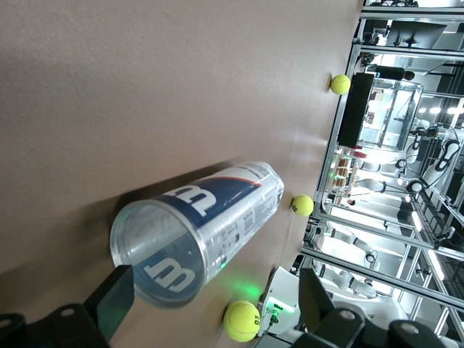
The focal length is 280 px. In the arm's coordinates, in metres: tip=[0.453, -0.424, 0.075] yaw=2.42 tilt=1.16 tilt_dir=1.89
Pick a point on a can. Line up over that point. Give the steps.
Can: at (179, 235)
Spot straight below the gripper: (123, 243)
Error right in the image ~ 0.025 m
Error up in the image ~ -0.002 m
Image right, in the arm's axes = (cos(yaw), sin(yaw)) = (cos(2.42), sin(2.42)) = (-0.751, 0.661)
Image up, in the arm's axes = (-sin(yaw), cos(yaw)) = (-0.661, -0.751)
Move = error right * image right + error up * image up = 0.025 * (-0.751, 0.661) + (-0.002) * (-0.661, -0.751) = (-0.017, 0.018) m
New position = tip + move = (0.453, -0.424) + (-0.017, 0.018) = (0.436, -0.406) m
Distance to move = sqrt((-0.017)**2 + 0.018**2) = 0.025 m
Lined up to begin with (within 0.02 m)? 0.025 >= 0.02, so no
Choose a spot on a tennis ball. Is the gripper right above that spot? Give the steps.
Tennis ball: at (242, 319)
Spot straight below the gripper: (123, 243)
Error right in the image ~ 0.161 m
Error up in the image ~ -0.326 m
Image right, in the arm's axes = (cos(yaw), sin(yaw)) = (cos(2.42), sin(2.42)) = (-0.751, 0.661)
Image up, in the arm's axes = (-sin(yaw), cos(yaw)) = (-0.661, -0.751)
Move = error right * image right + error up * image up = 0.161 * (-0.751, 0.661) + (-0.326) * (-0.661, -0.751) = (0.095, 0.351) m
New position = tip + move = (0.453, -0.424) + (0.095, 0.351) = (0.548, -0.073) m
Distance to move = sqrt(0.095**2 + 0.351**2) = 0.364 m
Lined up (within 0.02 m)? 0.364 >= 0.02, so no
